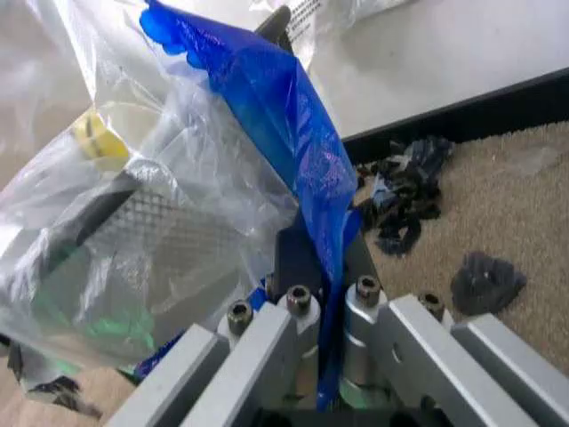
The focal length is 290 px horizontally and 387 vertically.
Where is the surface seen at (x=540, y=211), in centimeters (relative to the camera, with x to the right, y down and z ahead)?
(27.1, -0.2, 29.6)

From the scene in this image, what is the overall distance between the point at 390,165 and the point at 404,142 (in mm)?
36

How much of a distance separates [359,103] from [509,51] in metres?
0.214

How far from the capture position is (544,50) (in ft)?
1.098

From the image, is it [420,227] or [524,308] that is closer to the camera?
[524,308]

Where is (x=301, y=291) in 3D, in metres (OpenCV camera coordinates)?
(0.007, 0.019, 0.095)

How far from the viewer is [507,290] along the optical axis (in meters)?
0.270

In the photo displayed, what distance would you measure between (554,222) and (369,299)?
0.305 meters

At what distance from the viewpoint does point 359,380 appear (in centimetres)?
9.8

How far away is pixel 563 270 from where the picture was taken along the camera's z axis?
0.819 feet

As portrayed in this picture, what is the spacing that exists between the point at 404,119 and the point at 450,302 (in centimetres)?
25.7

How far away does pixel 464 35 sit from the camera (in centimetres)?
37.0

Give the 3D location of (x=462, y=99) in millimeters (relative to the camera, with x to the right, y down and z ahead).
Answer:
(264, -124, 413)

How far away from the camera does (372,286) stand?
97mm

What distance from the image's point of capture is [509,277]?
275 millimetres

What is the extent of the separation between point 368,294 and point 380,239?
1.130 feet

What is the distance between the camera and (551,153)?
13.10 inches

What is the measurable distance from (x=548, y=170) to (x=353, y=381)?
1.188ft

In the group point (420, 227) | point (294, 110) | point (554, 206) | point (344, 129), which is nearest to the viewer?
point (294, 110)

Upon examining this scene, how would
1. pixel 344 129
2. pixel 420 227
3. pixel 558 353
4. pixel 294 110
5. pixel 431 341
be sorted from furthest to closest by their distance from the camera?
pixel 344 129
pixel 420 227
pixel 558 353
pixel 294 110
pixel 431 341

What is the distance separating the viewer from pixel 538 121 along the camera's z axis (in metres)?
0.367

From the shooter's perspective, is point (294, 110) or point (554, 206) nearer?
point (294, 110)
